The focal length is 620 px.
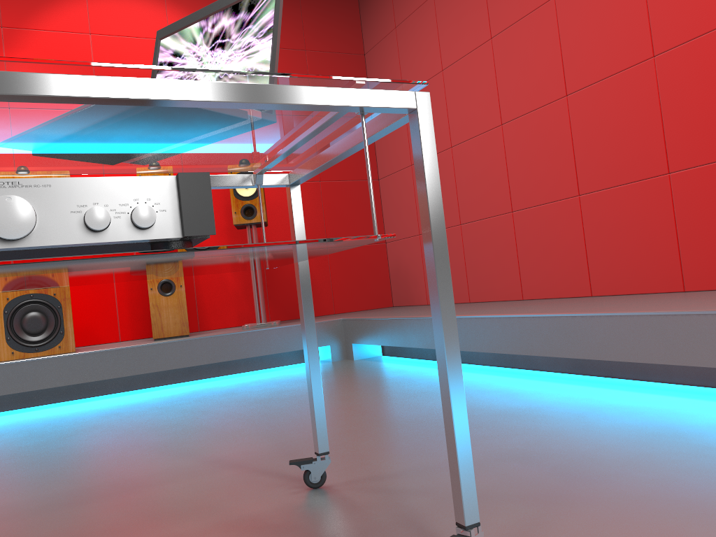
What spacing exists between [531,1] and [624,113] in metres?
0.88

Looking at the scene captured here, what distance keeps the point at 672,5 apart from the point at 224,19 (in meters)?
2.16

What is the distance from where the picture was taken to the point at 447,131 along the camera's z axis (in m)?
3.99

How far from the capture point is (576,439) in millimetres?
1472

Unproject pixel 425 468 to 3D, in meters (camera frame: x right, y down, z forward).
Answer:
(0.15, 0.44, 1.38)

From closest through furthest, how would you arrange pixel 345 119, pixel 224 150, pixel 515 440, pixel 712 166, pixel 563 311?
pixel 345 119, pixel 224 150, pixel 515 440, pixel 563 311, pixel 712 166

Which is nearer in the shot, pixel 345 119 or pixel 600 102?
pixel 345 119

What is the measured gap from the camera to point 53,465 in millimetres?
1815

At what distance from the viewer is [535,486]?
1.18 metres

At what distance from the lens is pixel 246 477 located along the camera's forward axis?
146cm

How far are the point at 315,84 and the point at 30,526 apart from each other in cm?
109

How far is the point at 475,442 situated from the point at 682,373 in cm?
85

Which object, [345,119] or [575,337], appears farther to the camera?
[575,337]

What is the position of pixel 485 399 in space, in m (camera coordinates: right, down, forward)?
(0.43, 0.44, 2.07)

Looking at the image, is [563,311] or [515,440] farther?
[563,311]

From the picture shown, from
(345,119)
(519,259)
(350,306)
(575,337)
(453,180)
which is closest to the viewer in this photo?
(345,119)

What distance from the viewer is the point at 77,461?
1.82 metres

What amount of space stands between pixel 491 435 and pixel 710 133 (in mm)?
1642

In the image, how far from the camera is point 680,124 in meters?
2.54

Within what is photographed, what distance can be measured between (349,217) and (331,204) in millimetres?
175

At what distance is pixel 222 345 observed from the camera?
3.44 meters

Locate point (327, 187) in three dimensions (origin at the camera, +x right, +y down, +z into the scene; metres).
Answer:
(-0.23, -0.61, 4.66)

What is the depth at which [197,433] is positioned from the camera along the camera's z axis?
6.72ft
